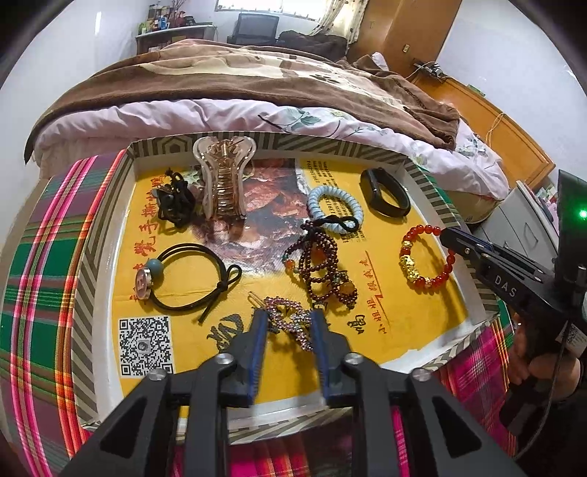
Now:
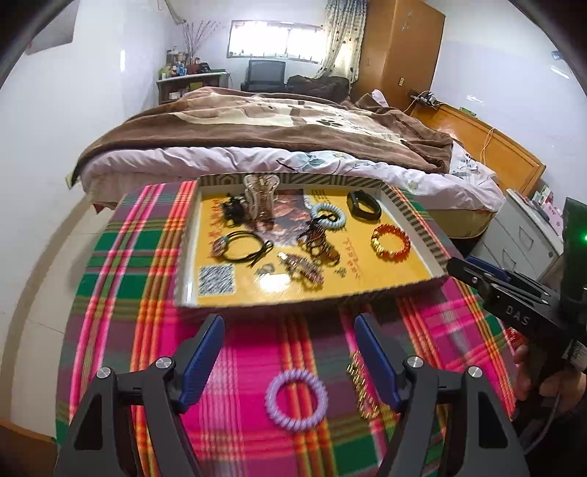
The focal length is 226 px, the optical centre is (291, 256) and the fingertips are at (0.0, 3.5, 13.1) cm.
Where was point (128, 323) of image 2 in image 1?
[49, 404]
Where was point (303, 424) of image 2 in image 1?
out of view
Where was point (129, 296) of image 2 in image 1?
[41, 361]
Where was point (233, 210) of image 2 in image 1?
[176, 200]
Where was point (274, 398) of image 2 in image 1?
out of view
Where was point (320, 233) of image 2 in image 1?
[325, 249]
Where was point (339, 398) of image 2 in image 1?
out of view
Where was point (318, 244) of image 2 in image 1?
[321, 271]
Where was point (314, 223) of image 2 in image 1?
[316, 228]
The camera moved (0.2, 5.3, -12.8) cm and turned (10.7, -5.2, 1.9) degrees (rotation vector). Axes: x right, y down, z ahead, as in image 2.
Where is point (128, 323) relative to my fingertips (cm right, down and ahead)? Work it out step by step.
Match in image 1: (49, 404)
Lens distortion: too large to triangulate
Depth by eye ≈ 17.7 cm
Right of the camera ≈ -16.3 cm
Down from the camera ≈ 6.7 cm
From the fingertips = (right, down, depth) − fingertips = (-16.3, 6.7, 17.7) − (0.0, 3.5, 13.1) = (-16.3, 3.2, 4.6) cm
Would closing now pinch that exact spot? no
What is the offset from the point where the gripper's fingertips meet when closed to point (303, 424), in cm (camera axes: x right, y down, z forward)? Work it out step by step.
Match in image 1: out of view, so can't triangulate
Depth by eye ≈ 14.0 cm
Right of the camera ≈ 1.0 cm
Down from the camera ≈ 13.0 cm
From the fingertips = (right, down, depth) − fingertips = (1.0, 13.0, 14.0) − (0.0, 3.5, 13.1) = (1.0, 9.5, 0.9) cm
Would closing now pinch that exact spot? no
